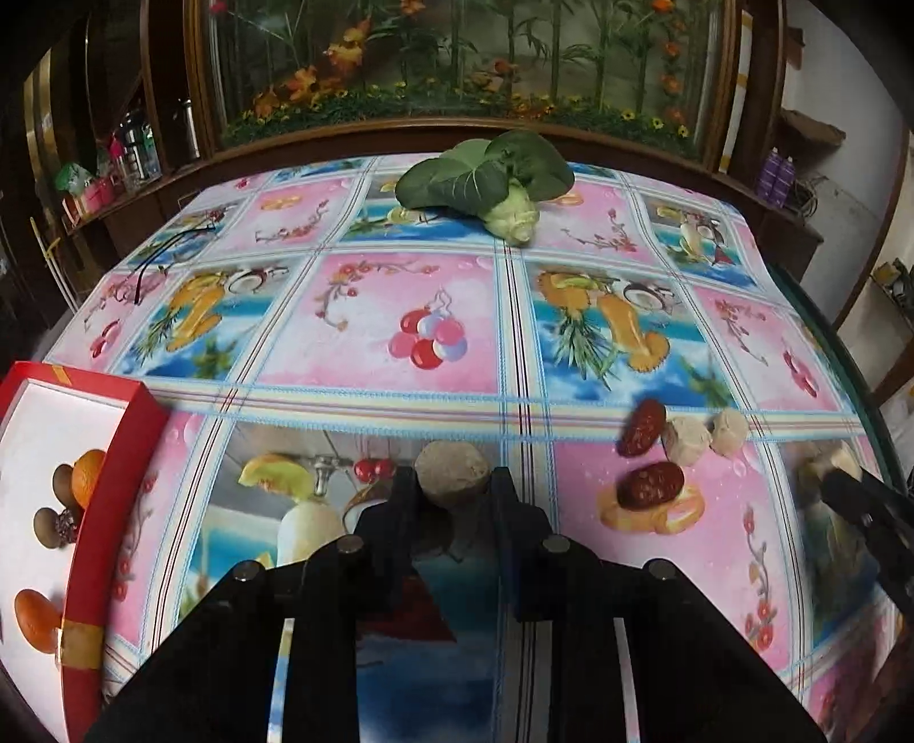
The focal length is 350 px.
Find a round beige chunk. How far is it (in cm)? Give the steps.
Position in the image: (452, 470)
Edges: (433, 442), (470, 499)
Span in pixels = sqrt((470 - 433)^2 + (499 - 442)^2) = 68 px
Physical span: about 2.4 cm
Depth = focal length * physical span / span in pixels = 350 * 2.4 / 68 = 12.4 cm
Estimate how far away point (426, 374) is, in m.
0.163
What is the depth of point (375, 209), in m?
0.290
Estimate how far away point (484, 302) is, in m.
0.199
